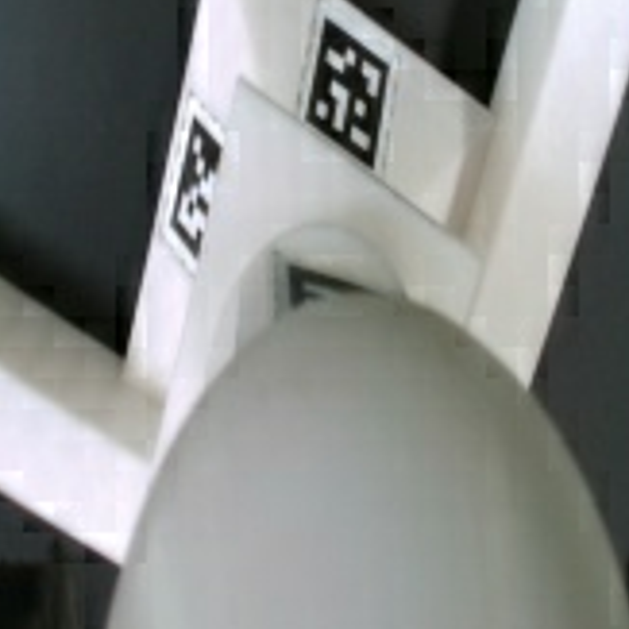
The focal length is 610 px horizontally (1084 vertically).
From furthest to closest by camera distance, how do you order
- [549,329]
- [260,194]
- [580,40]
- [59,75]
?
[549,329], [59,75], [580,40], [260,194]

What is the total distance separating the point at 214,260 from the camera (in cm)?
12.6

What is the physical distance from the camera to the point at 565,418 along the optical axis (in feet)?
0.68

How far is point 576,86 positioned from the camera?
156 millimetres

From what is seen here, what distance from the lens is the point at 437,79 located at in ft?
0.57

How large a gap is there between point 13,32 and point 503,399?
0.16 m

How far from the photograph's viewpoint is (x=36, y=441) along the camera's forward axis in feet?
0.56

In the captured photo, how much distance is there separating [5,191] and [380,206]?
0.12 m

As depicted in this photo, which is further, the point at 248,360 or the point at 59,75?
the point at 59,75

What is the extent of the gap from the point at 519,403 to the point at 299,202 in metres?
0.07

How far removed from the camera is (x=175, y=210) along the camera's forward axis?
176 millimetres

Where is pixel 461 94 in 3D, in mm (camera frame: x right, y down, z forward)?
(42, -36, 176)

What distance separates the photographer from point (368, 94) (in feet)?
0.55

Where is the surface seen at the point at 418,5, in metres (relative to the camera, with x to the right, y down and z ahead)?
(0.031, -0.052, 0.180)

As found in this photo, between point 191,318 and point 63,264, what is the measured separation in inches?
3.15

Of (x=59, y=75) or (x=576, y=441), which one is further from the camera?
(x=576, y=441)

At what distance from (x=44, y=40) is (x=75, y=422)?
0.208 feet

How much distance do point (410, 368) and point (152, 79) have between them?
5.50 inches

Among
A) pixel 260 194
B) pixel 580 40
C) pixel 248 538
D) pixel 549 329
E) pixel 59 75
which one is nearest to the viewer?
pixel 248 538

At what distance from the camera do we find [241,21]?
0.17 metres

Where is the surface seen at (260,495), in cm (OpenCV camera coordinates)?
(-0.5, 0.9, 5.4)

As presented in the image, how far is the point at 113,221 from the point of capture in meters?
0.19

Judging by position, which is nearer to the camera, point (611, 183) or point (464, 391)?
point (464, 391)
